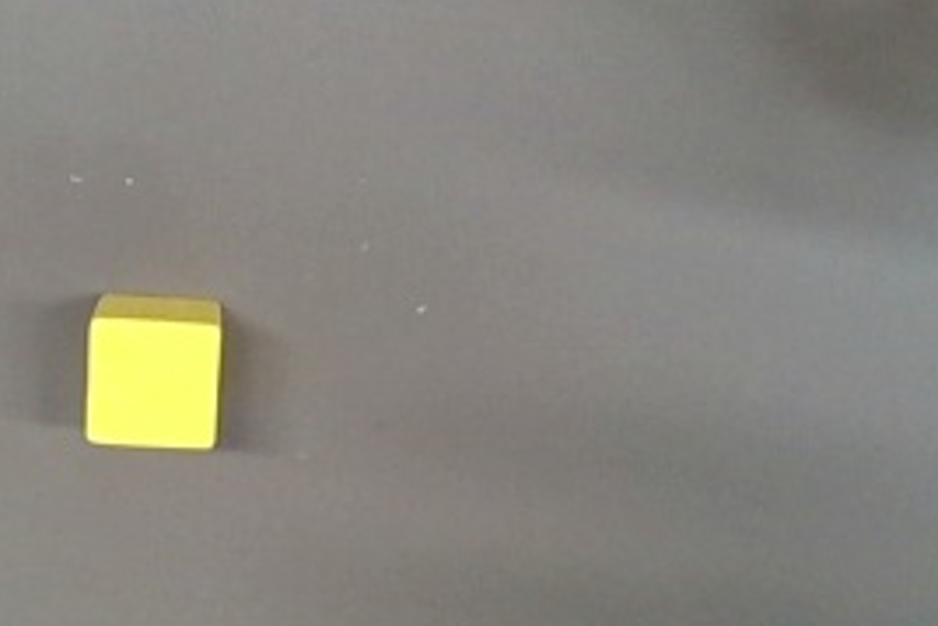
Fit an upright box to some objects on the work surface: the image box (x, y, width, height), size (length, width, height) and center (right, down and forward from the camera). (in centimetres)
yellow cube: [88, 294, 136, 157]; [5.2, 5.0, 5.1]; [-12.3, 2.1, 52.9] cm

